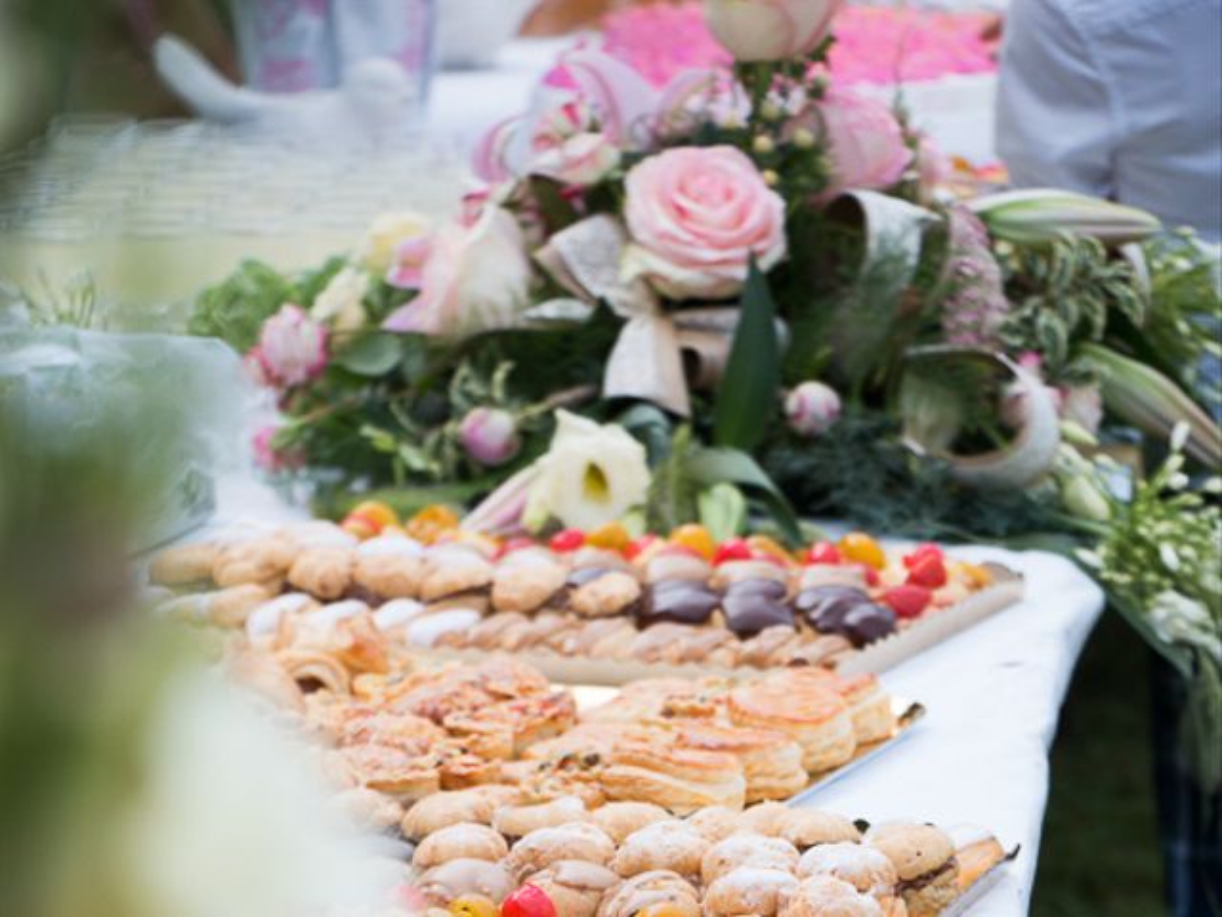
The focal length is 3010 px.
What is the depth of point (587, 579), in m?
1.578
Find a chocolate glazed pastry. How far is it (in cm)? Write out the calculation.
Pixel: (844, 614)
Edges: (795, 598), (894, 629)
Size in pixels = sqrt((894 - 795)^2 + (629 - 598)^2) = 104 px
Real size: about 5.3 cm
Depth = focal length * real size / size in pixels = 3010 * 5.3 / 104 = 153.4 cm
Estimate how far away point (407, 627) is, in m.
1.537
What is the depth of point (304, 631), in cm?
150.0
